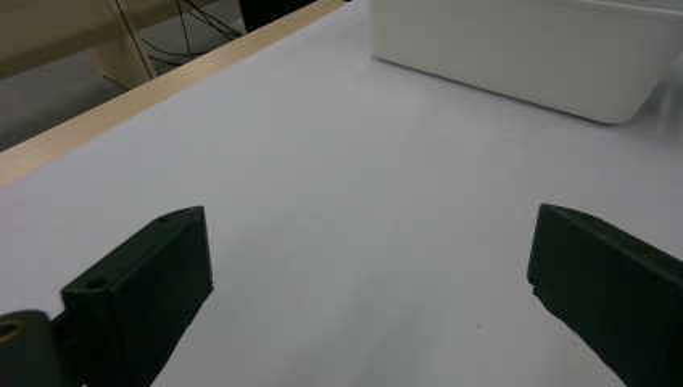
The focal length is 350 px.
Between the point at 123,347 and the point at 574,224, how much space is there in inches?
3.82

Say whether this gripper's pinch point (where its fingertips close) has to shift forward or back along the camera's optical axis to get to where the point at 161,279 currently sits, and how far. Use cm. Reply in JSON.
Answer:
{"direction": "back", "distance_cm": 4.1}

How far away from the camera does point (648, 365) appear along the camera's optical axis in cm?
6.4

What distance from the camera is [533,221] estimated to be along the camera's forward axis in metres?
0.24

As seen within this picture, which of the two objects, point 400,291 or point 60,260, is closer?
point 400,291

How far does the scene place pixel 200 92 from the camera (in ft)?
1.24

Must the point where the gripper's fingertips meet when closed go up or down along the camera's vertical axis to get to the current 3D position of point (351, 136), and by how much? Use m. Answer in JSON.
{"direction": "up", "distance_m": 0.059}

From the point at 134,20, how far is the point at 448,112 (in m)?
1.58

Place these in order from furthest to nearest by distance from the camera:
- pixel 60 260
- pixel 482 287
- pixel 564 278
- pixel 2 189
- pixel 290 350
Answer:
1. pixel 2 189
2. pixel 60 260
3. pixel 482 287
4. pixel 290 350
5. pixel 564 278

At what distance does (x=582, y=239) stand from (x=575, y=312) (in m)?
0.02

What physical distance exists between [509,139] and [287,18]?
0.43m

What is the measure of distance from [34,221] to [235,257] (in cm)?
15.7

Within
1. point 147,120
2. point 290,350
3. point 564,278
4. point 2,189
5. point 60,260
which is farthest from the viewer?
point 147,120

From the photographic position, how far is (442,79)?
37.8cm

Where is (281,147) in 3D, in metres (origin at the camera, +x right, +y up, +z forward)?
(-0.053, 0.040, 0.306)

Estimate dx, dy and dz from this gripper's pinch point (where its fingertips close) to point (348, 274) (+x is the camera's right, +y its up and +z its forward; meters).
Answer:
(-0.005, -0.042, 0.101)

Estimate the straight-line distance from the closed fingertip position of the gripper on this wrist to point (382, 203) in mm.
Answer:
143

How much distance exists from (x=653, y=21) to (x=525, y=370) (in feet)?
0.83

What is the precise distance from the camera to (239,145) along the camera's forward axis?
30.9 centimetres

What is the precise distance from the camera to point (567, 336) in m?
0.18

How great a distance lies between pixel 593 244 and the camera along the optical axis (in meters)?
0.07

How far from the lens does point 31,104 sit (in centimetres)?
165.6

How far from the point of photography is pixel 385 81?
0.38m

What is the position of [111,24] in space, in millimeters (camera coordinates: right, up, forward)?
(-916, 673, 1383)

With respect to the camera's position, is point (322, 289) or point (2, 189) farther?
point (2, 189)

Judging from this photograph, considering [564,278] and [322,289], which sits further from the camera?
[322,289]

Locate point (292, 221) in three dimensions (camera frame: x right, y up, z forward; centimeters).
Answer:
(-3.5, -2.0, 24.6)
